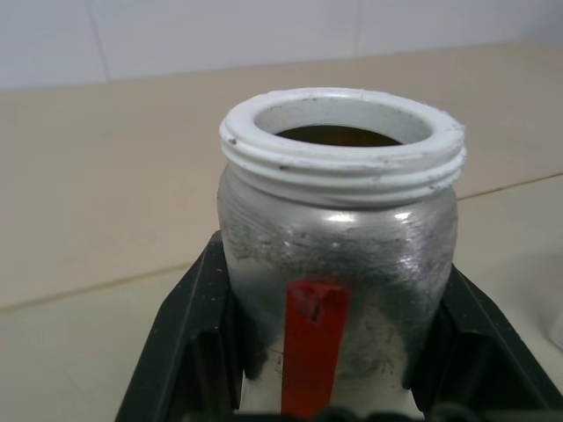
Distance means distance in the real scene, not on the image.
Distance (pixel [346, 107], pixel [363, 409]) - 5.9 centimetres.
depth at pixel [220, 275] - 6.7 centimetres.
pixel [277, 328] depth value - 6.0 centimetres.
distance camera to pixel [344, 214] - 5.3 centimetres.
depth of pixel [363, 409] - 6.6 centimetres.
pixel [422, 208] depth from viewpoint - 5.4 centimetres.
